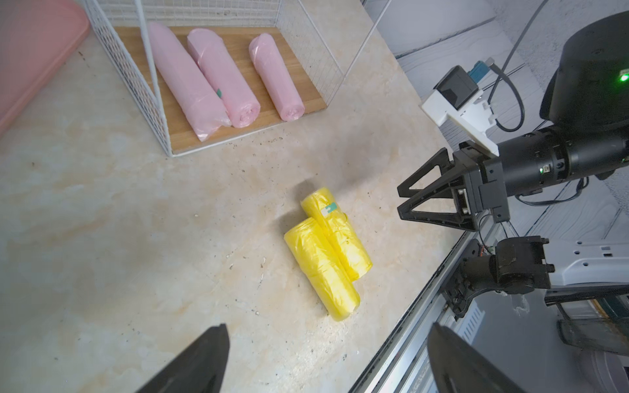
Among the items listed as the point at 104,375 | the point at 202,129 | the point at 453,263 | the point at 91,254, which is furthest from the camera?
the point at 453,263

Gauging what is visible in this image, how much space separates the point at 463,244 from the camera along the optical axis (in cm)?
51.6

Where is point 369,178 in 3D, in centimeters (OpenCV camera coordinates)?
(9.7, -5.7, 45.2)

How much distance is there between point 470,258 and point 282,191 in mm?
436

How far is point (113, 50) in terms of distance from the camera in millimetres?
278

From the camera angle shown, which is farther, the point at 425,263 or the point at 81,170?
the point at 425,263

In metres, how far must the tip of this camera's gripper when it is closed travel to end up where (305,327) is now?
0.233

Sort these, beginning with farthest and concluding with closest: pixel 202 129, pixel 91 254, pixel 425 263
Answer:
pixel 425 263, pixel 202 129, pixel 91 254

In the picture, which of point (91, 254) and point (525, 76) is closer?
point (91, 254)

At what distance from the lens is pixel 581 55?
157 millimetres

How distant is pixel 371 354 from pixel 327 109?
422mm

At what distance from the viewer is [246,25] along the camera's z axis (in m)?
0.416

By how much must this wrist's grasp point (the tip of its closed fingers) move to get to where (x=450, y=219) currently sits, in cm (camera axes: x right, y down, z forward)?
(13.6, -3.9, 13.8)

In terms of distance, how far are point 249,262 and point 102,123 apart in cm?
23.9

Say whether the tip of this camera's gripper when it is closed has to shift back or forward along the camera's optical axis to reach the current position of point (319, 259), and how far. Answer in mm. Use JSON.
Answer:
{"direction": "forward", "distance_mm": 200}

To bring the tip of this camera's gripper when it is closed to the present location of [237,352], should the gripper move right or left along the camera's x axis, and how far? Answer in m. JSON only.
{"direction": "left", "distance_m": 0.101}

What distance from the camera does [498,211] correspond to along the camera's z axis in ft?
0.694

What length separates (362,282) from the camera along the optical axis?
36.8cm

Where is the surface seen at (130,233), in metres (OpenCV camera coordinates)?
(-0.216, 0.027, 0.247)

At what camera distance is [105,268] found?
22.9 centimetres

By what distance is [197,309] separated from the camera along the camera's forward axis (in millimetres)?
253

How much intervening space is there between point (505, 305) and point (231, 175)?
2.158 feet

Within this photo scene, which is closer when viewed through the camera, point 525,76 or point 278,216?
point 278,216

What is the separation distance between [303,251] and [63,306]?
240 mm

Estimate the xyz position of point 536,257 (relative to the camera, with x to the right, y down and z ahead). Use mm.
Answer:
(359, 76, 370)

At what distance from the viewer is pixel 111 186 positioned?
25.2cm

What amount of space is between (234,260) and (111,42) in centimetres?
29.1
